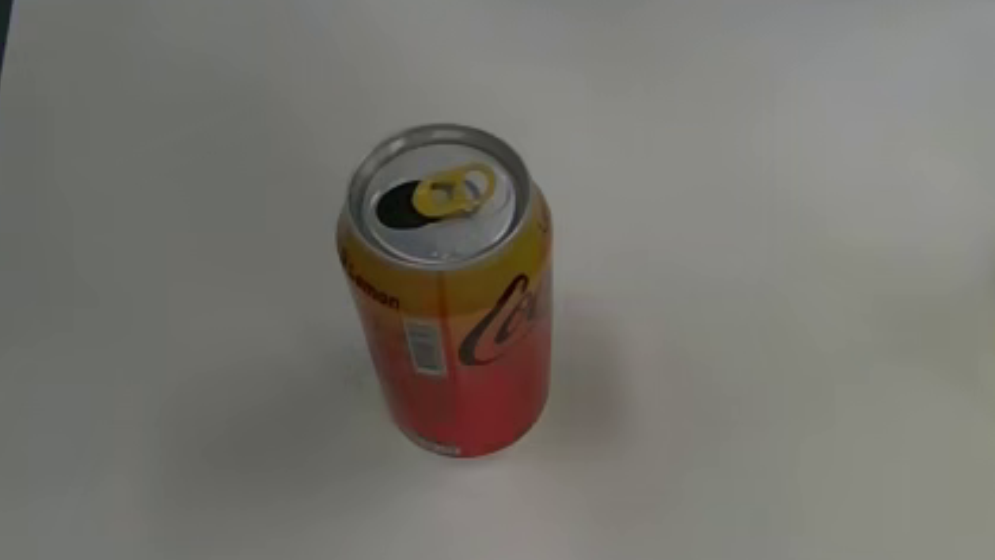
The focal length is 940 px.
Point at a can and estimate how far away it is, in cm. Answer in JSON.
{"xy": [450, 293], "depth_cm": 26.9}
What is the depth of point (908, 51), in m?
0.477
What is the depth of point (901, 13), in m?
0.490
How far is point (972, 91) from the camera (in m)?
0.462
